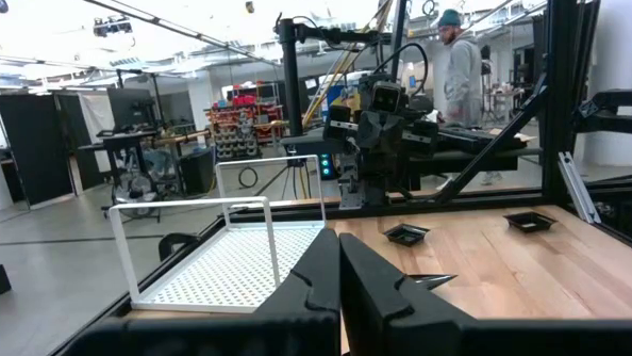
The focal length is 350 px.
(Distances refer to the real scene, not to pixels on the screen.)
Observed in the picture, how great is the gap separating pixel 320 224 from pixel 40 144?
4133mm

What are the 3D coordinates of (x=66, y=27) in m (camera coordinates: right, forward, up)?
(-2.725, 3.714, 1.641)

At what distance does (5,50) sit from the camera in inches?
144.94

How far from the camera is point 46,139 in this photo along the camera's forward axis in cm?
357.1

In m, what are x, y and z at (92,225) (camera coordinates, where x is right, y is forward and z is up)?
(-2.219, 3.335, -0.470)

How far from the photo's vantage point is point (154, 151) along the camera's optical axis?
11.422ft

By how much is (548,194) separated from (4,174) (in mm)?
5276

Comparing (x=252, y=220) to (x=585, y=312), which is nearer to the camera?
(x=585, y=312)

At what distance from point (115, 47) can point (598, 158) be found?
486.1cm

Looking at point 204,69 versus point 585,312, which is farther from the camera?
point 204,69

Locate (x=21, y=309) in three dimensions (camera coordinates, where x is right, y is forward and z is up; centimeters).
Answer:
(-183.2, 206.9, -81.8)

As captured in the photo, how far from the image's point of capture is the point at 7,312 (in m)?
2.053

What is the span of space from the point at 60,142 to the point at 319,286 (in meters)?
4.587

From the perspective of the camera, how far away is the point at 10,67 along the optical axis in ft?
12.690

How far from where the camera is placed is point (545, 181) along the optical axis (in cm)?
59.6

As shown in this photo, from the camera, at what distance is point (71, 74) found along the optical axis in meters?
4.087

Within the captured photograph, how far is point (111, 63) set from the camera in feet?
13.188

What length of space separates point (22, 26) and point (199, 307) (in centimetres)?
467.0

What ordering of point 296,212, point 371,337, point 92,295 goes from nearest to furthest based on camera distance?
point 371,337, point 296,212, point 92,295

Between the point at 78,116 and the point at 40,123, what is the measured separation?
1.162ft

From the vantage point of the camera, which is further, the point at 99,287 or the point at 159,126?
the point at 159,126

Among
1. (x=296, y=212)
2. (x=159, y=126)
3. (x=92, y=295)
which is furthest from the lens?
(x=159, y=126)

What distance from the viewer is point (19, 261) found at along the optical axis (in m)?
2.731
